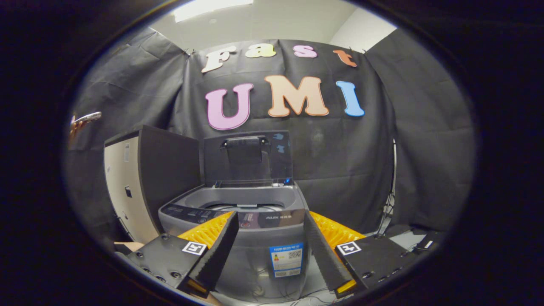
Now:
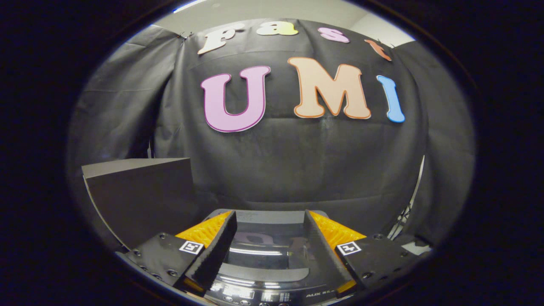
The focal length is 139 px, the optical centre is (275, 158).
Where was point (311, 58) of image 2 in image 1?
[281, 75]
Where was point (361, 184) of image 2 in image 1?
[327, 165]
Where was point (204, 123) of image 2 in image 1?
[207, 124]
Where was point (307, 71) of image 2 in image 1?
[277, 85]
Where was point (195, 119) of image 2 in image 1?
[199, 122]
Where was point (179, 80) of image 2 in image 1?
[187, 92]
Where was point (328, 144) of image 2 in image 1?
[294, 134]
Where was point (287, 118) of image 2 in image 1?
[265, 118]
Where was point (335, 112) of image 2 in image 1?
[297, 112]
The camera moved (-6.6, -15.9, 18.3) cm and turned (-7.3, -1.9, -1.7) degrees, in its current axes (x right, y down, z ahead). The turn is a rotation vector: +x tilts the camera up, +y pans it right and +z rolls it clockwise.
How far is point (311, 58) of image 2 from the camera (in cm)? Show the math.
Match in image 1: (281, 75)
Lens distortion: too large to triangulate
Estimated depth ≈ 39.8 cm
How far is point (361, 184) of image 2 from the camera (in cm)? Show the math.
Match in image 1: (327, 165)
Lens distortion: too large to triangulate
Estimated depth ≈ 48.5 cm
